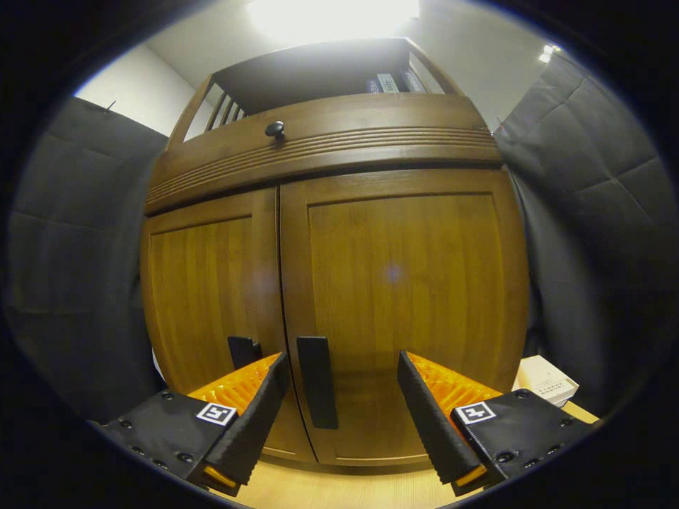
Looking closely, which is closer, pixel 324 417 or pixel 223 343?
pixel 324 417

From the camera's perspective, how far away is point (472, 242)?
202 millimetres

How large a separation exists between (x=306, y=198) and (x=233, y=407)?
0.727ft

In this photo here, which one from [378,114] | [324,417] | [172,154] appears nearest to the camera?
[324,417]

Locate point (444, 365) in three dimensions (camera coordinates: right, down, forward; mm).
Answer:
(113, 136, 198)

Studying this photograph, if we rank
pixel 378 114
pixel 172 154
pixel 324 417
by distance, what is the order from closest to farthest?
1. pixel 324 417
2. pixel 378 114
3. pixel 172 154

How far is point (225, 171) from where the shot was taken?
260 mm

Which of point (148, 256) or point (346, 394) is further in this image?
point (148, 256)

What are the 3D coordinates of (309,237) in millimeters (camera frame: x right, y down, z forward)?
(-31, -20, 233)

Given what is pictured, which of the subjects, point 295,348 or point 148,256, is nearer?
point 295,348

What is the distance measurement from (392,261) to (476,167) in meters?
0.166

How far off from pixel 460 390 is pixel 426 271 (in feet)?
0.467

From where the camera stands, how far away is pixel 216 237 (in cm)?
25.4

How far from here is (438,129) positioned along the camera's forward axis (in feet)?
0.738

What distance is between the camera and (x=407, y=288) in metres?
0.212

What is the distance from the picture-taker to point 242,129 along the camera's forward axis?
27.2 centimetres

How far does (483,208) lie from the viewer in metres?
0.202

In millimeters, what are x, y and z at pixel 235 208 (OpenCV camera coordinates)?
(-128, -64, 253)

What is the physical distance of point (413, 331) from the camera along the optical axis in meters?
0.208

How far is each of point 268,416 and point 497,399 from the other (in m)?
0.116

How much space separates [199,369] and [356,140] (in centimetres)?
41.2

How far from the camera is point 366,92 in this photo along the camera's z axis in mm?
437
